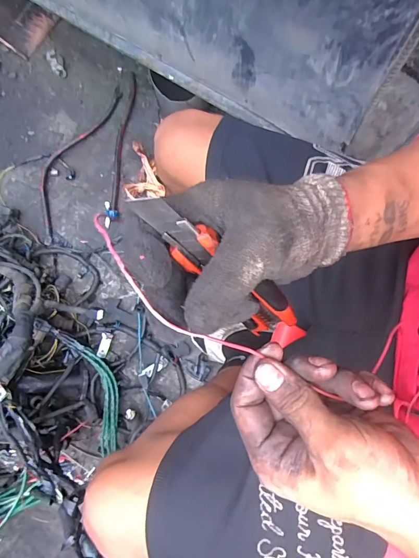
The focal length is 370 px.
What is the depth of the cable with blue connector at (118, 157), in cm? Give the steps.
Edge pixels: (132, 71), (108, 225)
True span ≈ 40.1 cm
Span in the image = √((132 - 108)² + (225 - 71)²) = 156 px
Depth = focal length · true span / span in the image = 370 · 40.1 / 156 = 95.1 cm
